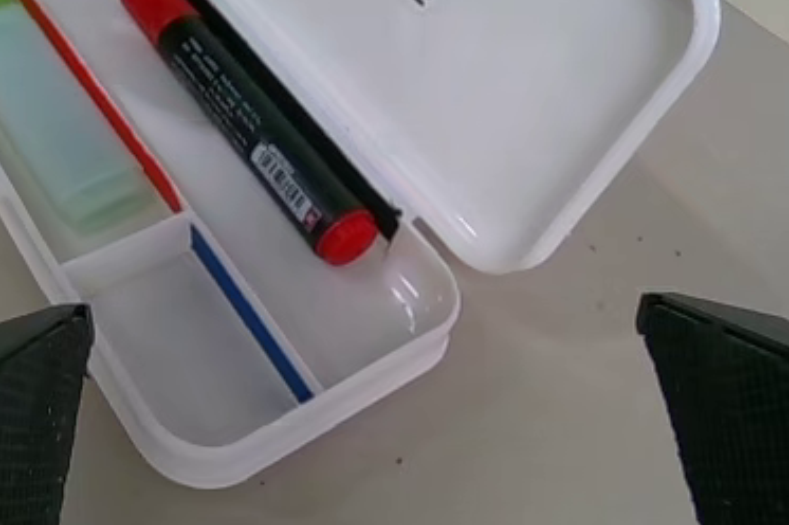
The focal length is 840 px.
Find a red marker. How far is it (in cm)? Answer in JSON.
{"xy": [337, 225], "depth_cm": 22.1}
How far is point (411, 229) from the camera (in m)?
0.228
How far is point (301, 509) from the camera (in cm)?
19.0
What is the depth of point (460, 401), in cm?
21.1
